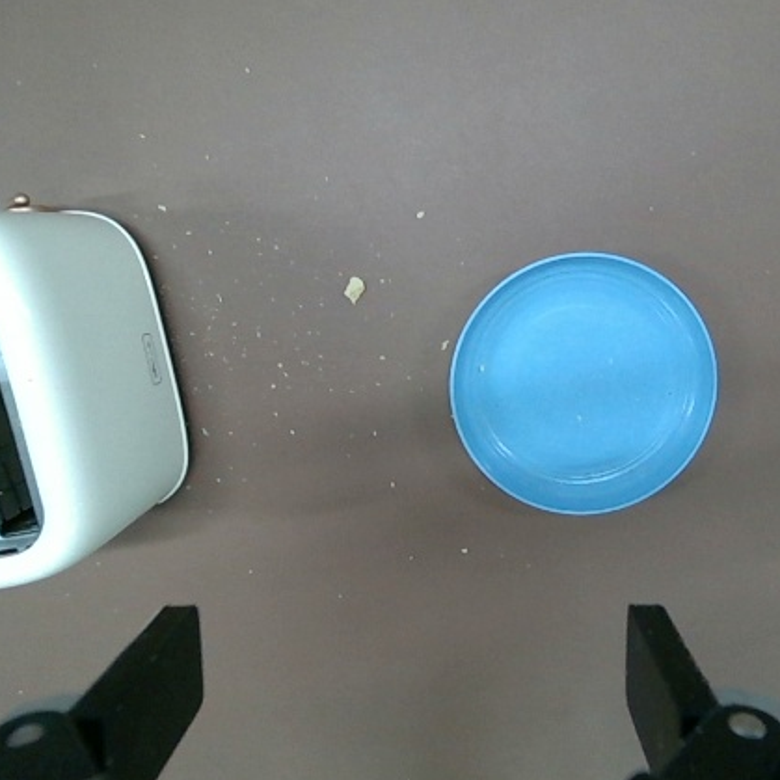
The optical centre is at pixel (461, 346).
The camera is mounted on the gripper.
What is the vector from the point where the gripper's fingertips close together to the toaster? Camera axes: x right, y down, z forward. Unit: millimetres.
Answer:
(-233, -87, 233)
